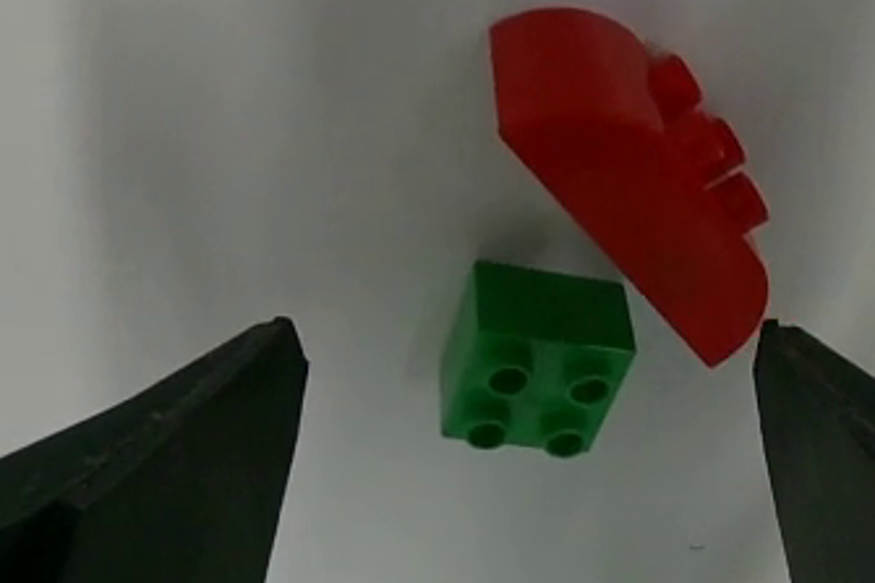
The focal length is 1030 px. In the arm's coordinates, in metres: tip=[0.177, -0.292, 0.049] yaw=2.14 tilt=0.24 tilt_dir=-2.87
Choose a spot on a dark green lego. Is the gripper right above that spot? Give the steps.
Dark green lego: pixel (539, 356)
Going straight down, the gripper lands at: (514, 162)
Offset right in the image ≈ 0.003 m
Offset up in the image ≈ -0.033 m
Image right, in the arm's axes = (cos(yaw), sin(yaw)) = (cos(2.14), sin(2.14)) = (-0.539, 0.842)
Image up, in the arm's axes = (-sin(yaw), cos(yaw)) = (-0.842, -0.539)
Move = offset right × image right + offset up × image up = 0.003 × (-0.539, 0.842) + (-0.033) × (-0.842, -0.539) = (0.026, 0.020) m
New position = tip + move = (0.177, -0.292) + (0.026, 0.020) = (0.203, -0.272) m
Length of the move = √(0.026² + 0.020²) = 0.033 m
Lined up (within 0.02 m)? 0.033 ≥ 0.02, so no
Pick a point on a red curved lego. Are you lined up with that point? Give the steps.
Red curved lego: pixel (628, 173)
Going straight down, the gripper lands at: (514, 162)
Offset right in the image ≈ 0.017 m
Offset up in the image ≈ 0.017 m
Image right, in the arm's axes = (cos(yaw), sin(yaw)) = (cos(2.14), sin(2.14)) = (-0.539, 0.842)
Image up, in the arm's axes = (-sin(yaw), cos(yaw)) = (-0.842, -0.539)
Move = offset right × image right + offset up × image up = 0.017 × (-0.539, 0.842) + 0.017 × (-0.842, -0.539) = (-0.023, 0.005) m
New position = tip + move = (0.177, -0.292) + (-0.023, 0.005) = (0.154, -0.287) m
Length of the move = √((-0.023)² + 0.005²) = 0.024 m
Lined up (within 0.02 m)? 0.024 ≥ 0.02, so no
